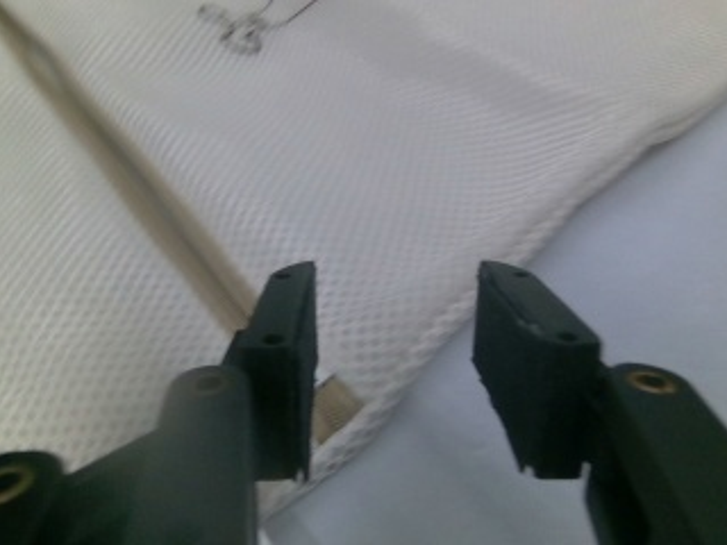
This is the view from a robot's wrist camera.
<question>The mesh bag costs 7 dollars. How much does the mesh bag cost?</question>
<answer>The mesh bag costs 7 dollars.</answer>
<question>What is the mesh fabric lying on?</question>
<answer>A plain, pale surface</answer>
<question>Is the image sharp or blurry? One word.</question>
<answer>Blurry</answer>
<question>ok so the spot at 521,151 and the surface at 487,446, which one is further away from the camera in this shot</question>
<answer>the spot at 521,151</answer>
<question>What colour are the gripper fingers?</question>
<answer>The gripper fingers are black.</answer>
